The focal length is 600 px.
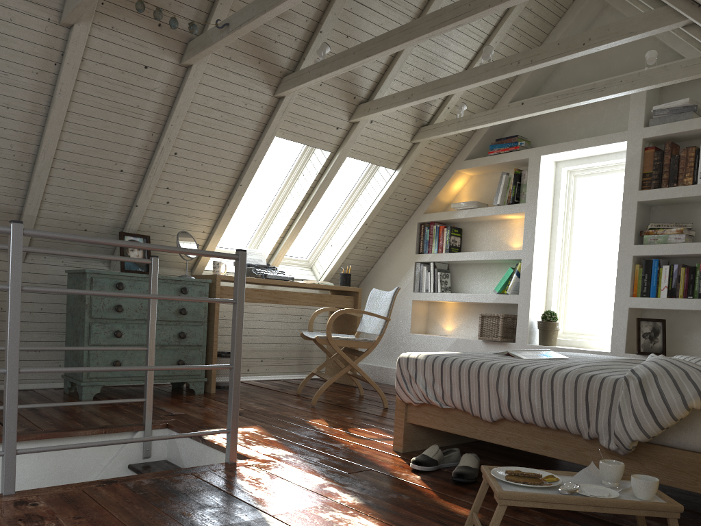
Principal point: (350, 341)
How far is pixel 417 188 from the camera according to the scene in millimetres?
4863

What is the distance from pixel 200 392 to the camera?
4.01m

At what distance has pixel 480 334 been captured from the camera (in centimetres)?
453

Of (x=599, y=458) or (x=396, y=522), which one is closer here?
(x=396, y=522)

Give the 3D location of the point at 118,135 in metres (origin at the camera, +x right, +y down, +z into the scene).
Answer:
(-1.31, -1.16, 3.40)

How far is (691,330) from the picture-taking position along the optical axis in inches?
144

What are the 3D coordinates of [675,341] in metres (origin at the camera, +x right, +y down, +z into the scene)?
(2.01, 0.00, 3.72)

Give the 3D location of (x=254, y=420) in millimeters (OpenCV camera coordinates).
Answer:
(-518, 425, 3243)

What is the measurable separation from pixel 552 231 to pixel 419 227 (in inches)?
45.5

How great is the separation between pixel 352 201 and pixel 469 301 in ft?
4.15

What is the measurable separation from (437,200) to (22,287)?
3.72m

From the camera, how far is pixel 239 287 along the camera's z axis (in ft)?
7.52

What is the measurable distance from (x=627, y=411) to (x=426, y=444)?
1.10m

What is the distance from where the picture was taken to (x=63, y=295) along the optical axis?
393 cm

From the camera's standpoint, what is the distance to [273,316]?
5.01 meters

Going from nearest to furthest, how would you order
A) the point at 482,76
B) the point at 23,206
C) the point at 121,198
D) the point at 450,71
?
the point at 482,76
the point at 23,206
the point at 121,198
the point at 450,71

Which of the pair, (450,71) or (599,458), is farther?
(450,71)

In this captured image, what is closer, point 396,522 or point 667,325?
point 396,522

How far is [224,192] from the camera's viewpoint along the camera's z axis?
159 inches

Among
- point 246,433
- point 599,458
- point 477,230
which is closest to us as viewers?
point 599,458

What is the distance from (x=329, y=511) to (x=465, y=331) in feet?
10.8

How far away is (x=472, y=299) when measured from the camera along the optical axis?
4633mm

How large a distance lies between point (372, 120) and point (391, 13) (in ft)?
2.35
